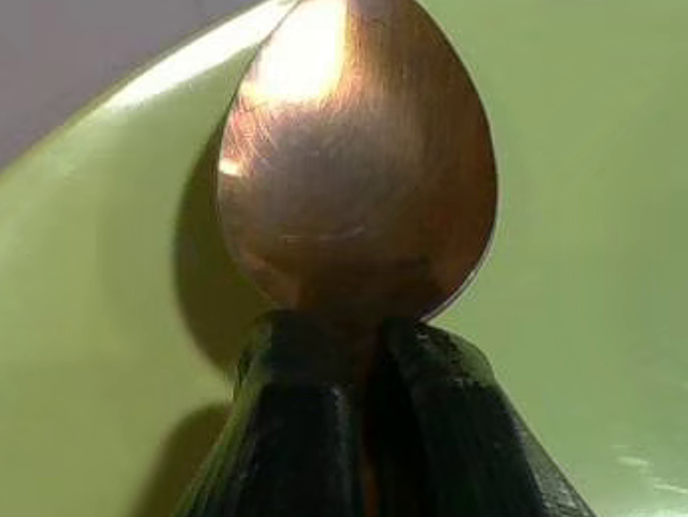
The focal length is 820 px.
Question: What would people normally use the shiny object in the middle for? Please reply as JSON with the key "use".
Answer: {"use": "eating, stirring or serving food"}

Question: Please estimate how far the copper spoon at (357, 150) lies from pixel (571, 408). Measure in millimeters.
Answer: Somewhere around 49 millimeters.

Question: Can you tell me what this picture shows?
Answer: A shiny copper-coloured spoon is seen between two dark gripper fingers, over a glossy green surface.

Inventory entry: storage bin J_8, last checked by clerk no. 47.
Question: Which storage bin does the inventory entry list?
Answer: Bin J_8

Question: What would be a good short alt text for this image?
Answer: Dark gripper fingers at a copper-toned spoon above a shiny green surface.

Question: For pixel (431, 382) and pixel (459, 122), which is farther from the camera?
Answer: Farther: pixel (459, 122)

